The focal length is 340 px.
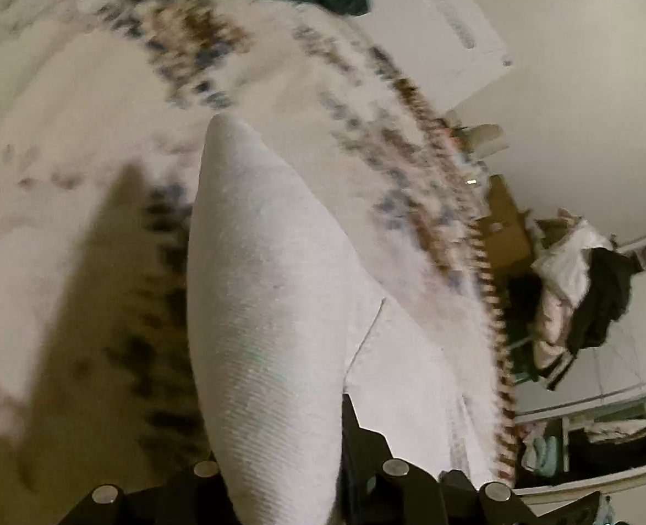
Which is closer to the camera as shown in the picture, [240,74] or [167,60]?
[167,60]

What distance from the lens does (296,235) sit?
0.345 feet

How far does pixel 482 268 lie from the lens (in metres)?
0.69

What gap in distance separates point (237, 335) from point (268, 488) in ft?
0.13

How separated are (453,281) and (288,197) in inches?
18.11

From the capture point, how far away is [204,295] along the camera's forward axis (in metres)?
0.09

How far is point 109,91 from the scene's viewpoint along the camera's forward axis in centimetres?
18.0

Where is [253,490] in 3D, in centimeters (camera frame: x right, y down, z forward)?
(-1.4, 4.9, 6.0)

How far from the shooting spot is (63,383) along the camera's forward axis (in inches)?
4.32

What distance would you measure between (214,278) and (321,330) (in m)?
0.03

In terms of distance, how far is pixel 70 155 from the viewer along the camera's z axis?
147 millimetres

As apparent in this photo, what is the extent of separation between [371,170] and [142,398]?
0.39 m

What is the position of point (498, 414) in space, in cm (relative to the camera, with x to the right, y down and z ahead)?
(30.7, 24.5, 48.1)

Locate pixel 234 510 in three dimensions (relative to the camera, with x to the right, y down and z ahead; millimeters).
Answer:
(-20, 56, 60)

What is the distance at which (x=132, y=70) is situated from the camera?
0.20 meters

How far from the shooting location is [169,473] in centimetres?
12.8

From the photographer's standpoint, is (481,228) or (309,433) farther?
(481,228)

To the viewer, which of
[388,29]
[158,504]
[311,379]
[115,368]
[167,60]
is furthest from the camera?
[388,29]

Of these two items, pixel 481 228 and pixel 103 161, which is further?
pixel 481 228

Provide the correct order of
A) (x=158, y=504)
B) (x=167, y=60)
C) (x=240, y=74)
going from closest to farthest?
(x=158, y=504) < (x=167, y=60) < (x=240, y=74)

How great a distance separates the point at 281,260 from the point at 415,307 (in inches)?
12.29

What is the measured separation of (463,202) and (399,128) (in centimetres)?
28.3

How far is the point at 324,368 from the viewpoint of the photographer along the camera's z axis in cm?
8.7
